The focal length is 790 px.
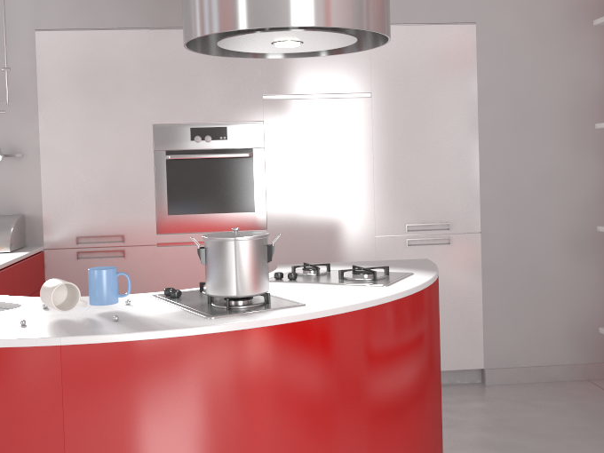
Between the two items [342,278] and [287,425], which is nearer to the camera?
[287,425]

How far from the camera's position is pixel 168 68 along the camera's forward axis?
4.21 meters

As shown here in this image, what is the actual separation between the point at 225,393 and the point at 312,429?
0.29 meters

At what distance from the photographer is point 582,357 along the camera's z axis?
14.9ft

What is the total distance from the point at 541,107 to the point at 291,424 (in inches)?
116

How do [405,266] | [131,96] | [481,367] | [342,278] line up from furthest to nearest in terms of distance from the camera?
[481,367], [131,96], [405,266], [342,278]

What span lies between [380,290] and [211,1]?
0.99m

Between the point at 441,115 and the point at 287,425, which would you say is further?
the point at 441,115

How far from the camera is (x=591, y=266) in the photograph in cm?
451

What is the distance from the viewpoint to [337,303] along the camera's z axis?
2.23m

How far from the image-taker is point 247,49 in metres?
2.55

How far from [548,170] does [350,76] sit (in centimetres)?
124

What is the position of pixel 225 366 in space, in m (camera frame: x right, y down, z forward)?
(-0.19, 0.35, 2.00)

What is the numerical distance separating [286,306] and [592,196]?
2.88m

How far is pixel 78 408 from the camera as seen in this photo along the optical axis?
1.91m

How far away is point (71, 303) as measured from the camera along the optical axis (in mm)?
2147

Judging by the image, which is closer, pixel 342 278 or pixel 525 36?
pixel 342 278

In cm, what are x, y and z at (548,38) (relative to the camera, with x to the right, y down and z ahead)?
(138, -105, 439)

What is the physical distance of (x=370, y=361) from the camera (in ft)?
7.48

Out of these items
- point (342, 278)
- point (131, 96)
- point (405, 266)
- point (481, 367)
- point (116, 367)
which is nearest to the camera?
point (116, 367)

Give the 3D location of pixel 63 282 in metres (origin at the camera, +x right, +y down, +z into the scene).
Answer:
(-0.64, 0.15, 2.10)

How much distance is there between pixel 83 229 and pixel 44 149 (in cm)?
47

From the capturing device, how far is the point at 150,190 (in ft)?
13.9
